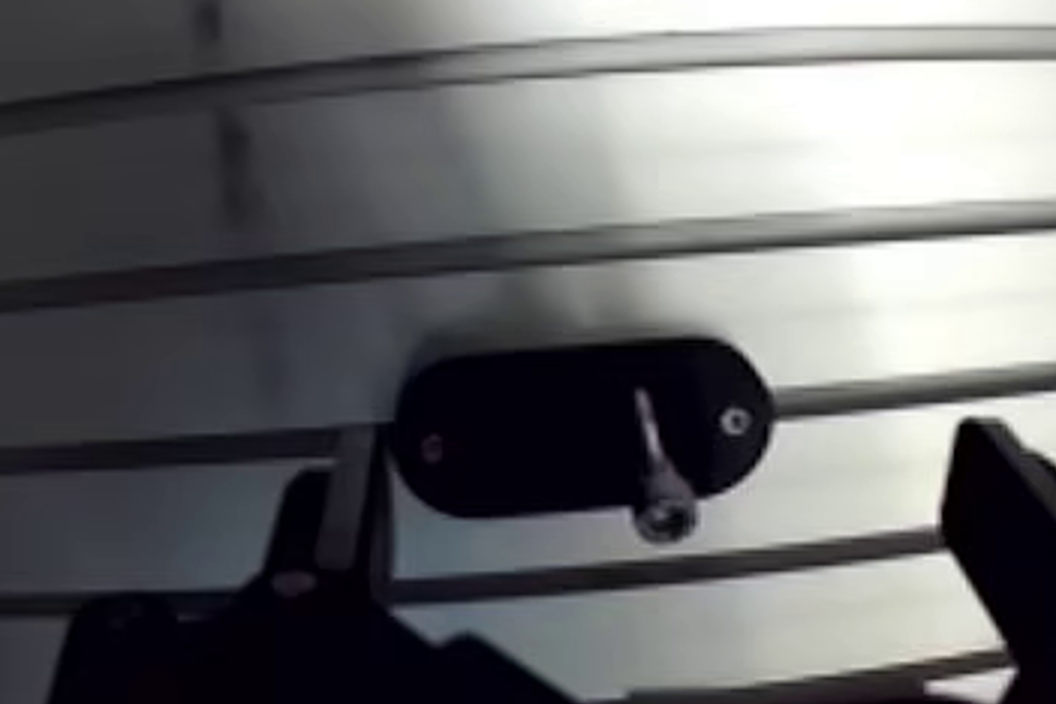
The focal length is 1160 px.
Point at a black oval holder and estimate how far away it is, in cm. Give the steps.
Position in the image: (573, 425)
Endpoints: (583, 344), (583, 509)
Apparent size = 509 - 344 = 165 px
True size ≈ 4.4 cm
Distance from the camera = focal length · true size / apparent size = 1160 · 4.4 / 165 = 30.9 cm
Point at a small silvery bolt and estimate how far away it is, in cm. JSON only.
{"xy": [660, 473], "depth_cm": 27.6}
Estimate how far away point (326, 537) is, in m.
0.14
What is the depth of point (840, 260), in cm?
30.6
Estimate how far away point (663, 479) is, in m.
0.27
